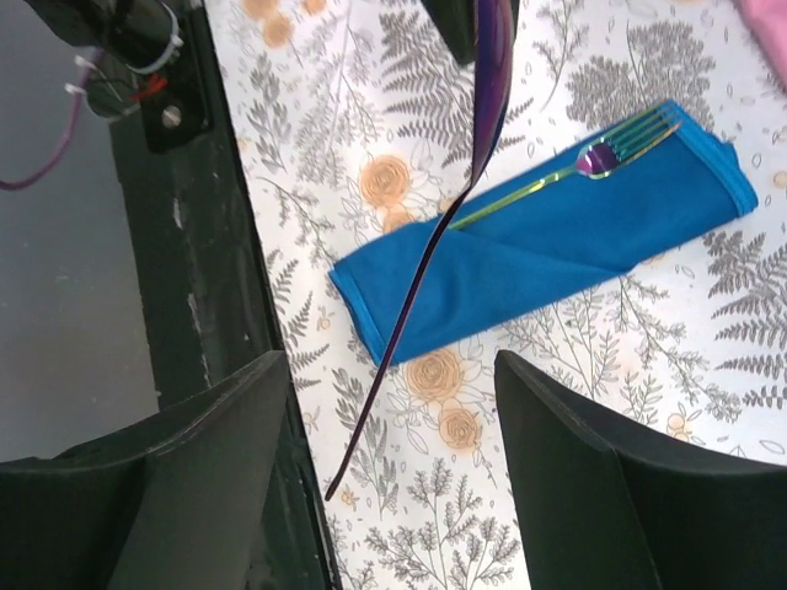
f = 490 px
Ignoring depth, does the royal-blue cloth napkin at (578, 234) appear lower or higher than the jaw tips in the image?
higher

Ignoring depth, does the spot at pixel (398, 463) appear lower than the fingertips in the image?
yes

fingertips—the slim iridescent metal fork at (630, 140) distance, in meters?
0.242

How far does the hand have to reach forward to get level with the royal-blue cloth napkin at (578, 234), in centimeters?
14.3

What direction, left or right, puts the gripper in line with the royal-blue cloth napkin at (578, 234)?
right

